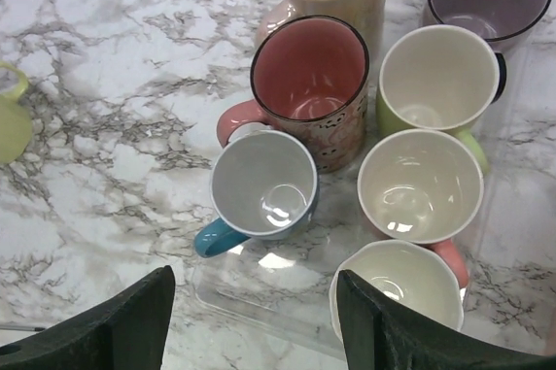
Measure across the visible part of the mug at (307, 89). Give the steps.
Actual size ~ 9.0 cm
Edges: (250, 74), (366, 105)
Size in the image = sqrt((366 - 250)**2 + (105 - 74)**2) = 120 px
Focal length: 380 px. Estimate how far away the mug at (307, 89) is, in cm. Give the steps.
Distance = focal length * actual size / size in the image = 380 * 9.0 / 120 = 28.5 cm
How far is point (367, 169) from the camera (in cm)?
27.7
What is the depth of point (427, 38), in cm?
28.1
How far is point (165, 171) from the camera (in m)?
0.423
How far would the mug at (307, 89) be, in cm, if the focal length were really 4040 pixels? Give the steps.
Distance = focal length * actual size / size in the image = 4040 * 9.0 / 120 = 303.0 cm
